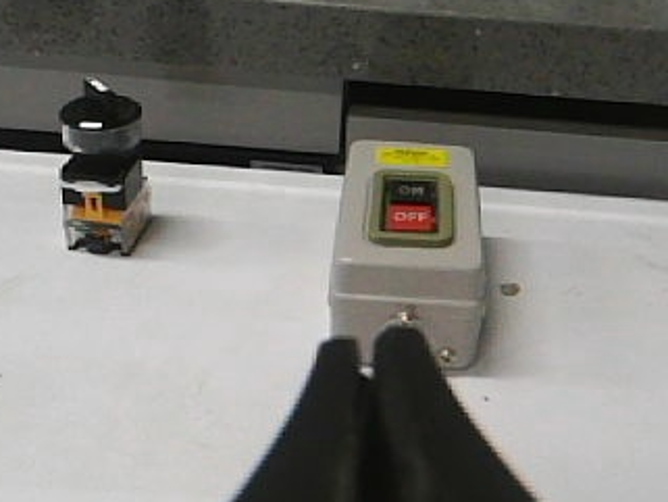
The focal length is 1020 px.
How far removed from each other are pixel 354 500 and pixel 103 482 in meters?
0.287

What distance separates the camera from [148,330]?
42.0 cm

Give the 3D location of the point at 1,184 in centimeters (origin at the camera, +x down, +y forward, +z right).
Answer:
(-3.4, 51.4, -16.5)

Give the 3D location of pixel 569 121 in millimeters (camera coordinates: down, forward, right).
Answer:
(-65, 514, 120)

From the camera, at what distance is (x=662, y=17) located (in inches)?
18.83

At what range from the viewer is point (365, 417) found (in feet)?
0.308

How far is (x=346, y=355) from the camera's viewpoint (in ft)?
0.353

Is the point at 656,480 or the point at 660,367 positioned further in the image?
the point at 660,367

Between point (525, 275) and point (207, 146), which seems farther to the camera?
point (207, 146)

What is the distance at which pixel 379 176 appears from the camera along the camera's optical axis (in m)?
0.426

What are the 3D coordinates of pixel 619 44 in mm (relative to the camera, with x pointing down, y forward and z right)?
(-96, 470, 134)

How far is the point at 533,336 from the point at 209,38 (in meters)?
0.209

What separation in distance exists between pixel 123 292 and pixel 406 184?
0.420ft

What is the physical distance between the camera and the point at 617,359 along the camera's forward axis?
41.4 centimetres

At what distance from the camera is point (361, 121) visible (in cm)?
52.5

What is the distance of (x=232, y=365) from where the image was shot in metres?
0.403

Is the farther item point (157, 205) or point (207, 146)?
point (207, 146)

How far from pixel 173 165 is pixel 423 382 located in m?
0.449

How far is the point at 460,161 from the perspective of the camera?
1.451 ft

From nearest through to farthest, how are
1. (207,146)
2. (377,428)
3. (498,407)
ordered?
(377,428), (498,407), (207,146)

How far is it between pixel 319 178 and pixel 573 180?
5.19 inches

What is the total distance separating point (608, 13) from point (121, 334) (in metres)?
0.269

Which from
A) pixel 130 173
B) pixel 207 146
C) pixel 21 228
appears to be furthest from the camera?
pixel 207 146
